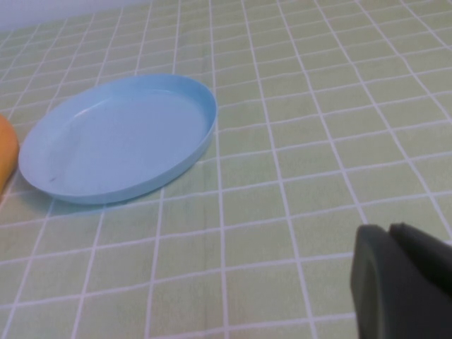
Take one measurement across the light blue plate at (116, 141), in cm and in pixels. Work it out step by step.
Actual size ≈ 17.9 cm
Edge pixels: (22, 173), (216, 108)
Apparent size = √((216 - 22)² + (173 - 108)²) = 205 px
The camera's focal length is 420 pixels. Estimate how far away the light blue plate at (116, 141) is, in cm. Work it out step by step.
Distance from the camera = focal length × actual size / apparent size = 420 × 17.9 / 205 = 36.7 cm
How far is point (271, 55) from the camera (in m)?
0.49
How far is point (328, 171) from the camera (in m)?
0.33
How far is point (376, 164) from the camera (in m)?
0.33
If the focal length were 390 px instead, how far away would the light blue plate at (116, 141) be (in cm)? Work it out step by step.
Distance from the camera = focal length × actual size / apparent size = 390 × 17.9 / 205 = 34.1 cm
